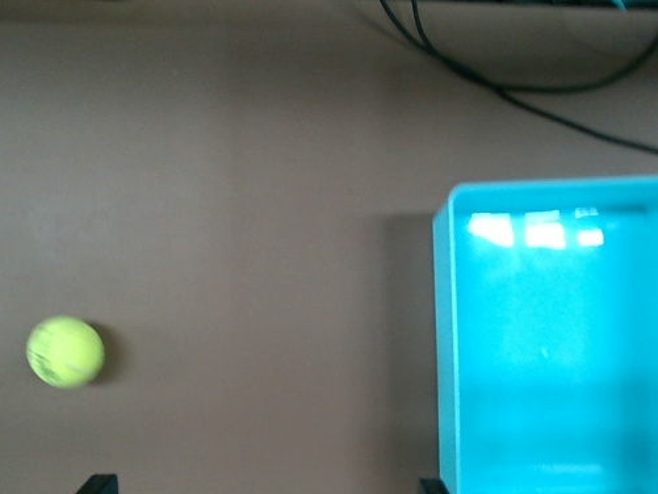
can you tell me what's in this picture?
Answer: a yellow-green tennis ball sits on a plain greyish-brown surface to the left of a bright blue open container, with dark cables near the top.
Please work out how wide the ball at (66, 351) is. I need it in centimeters.
Answer: Best guess: 7.3 cm.
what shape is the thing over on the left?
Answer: round, like a sphere
Depth to the ball at (66, 351), please. I need it in centimeters.
Answer: About 46.7 cm from the camera.
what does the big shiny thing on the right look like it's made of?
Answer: smooth plastic
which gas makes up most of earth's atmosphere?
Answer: nitrogen
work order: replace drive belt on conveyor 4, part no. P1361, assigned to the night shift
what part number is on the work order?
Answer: P1361
